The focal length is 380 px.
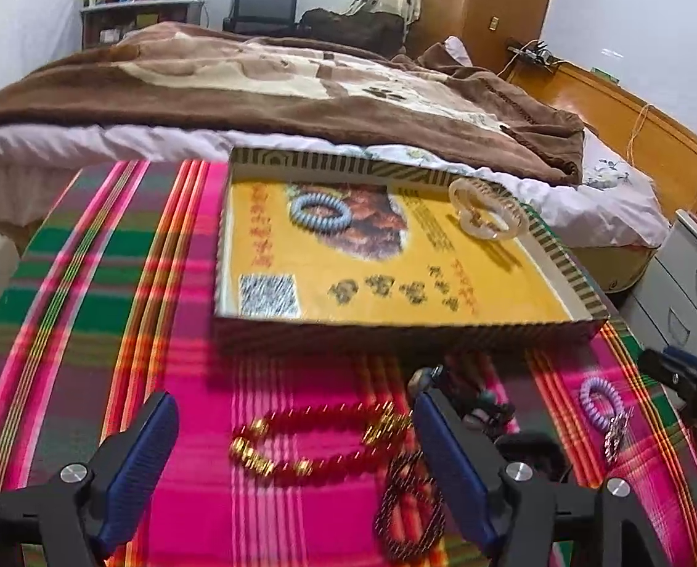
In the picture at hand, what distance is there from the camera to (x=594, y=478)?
0.197 meters

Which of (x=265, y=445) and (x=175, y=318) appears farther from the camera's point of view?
(x=175, y=318)

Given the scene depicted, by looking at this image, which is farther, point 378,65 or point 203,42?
point 378,65

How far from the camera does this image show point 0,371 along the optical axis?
0.148 m

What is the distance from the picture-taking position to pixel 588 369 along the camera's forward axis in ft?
0.913

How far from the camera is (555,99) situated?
1.603 m

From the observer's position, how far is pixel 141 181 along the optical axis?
32.9 cm

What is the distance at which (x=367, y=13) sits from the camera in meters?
2.121

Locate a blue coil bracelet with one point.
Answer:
[320, 212]

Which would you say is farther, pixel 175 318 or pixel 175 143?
pixel 175 143

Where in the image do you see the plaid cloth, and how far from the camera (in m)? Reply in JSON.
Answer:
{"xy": [88, 355], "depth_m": 0.180}

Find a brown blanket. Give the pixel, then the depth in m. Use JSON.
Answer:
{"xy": [273, 102], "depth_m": 0.721}

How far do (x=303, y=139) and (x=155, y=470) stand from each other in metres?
0.590

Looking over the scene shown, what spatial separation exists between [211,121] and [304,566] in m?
0.630

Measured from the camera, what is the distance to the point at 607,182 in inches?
38.34

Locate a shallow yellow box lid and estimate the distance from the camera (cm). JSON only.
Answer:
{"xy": [427, 287], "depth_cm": 29.6}

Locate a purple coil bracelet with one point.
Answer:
(601,398)

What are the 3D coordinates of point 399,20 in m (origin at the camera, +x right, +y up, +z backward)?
(0.413, 1.801, -2.140)

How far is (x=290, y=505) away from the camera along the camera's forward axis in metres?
0.155

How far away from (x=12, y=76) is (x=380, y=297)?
6.313 feet

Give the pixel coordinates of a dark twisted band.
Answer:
[410,509]

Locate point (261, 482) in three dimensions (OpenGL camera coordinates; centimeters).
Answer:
(-3.9, -9.5, -16.0)

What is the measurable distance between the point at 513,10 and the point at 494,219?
210.7 cm
